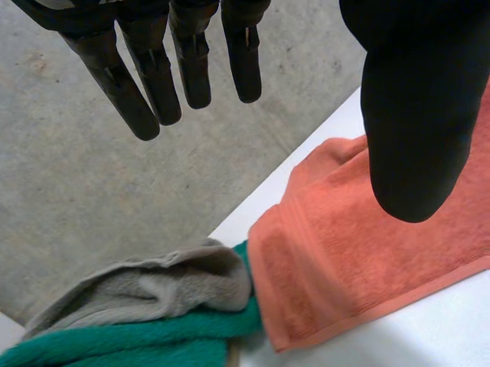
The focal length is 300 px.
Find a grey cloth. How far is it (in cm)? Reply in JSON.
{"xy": [135, 290], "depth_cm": 24.2}
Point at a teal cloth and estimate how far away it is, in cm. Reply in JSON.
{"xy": [191, 339], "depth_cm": 23.1}
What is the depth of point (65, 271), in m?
0.520
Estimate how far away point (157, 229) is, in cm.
56.7
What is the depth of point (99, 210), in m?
0.529
